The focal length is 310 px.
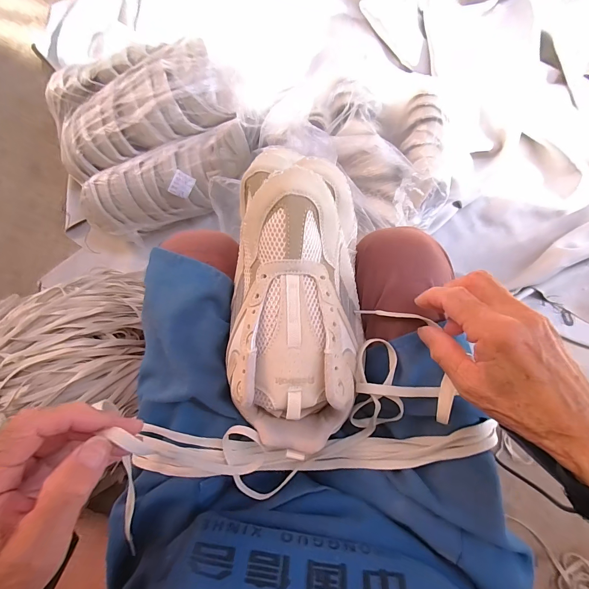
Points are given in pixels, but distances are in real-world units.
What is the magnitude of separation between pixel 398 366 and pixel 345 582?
16.1cm

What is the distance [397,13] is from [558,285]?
0.786 metres

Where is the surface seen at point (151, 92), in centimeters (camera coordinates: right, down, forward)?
(-27.7, -39.0, 60.4)

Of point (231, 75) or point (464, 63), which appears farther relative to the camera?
point (464, 63)

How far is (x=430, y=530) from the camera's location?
26.3 centimetres

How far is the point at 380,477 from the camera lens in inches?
11.24

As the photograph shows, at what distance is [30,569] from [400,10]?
116.0 centimetres

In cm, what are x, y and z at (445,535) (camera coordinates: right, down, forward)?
(12.6, 20.1, 26.1)

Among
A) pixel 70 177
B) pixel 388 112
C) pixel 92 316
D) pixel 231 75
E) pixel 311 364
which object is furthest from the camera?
pixel 70 177

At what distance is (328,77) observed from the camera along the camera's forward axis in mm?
809

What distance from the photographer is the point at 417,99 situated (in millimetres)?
587

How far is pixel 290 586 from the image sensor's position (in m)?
0.217

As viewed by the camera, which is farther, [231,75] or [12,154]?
[12,154]

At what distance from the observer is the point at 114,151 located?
0.649m

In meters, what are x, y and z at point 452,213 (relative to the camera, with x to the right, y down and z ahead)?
(0.379, -0.194, 0.752)

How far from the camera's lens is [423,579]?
0.726ft

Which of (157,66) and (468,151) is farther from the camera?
(468,151)

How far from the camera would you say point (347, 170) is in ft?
1.740

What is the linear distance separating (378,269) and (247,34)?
2.923 ft

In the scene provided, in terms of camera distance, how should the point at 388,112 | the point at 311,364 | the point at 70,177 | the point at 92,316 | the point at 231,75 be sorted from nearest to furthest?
the point at 311,364, the point at 92,316, the point at 231,75, the point at 388,112, the point at 70,177

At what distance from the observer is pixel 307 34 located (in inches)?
33.45

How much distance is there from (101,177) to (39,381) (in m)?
0.393

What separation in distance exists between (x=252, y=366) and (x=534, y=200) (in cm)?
83.6
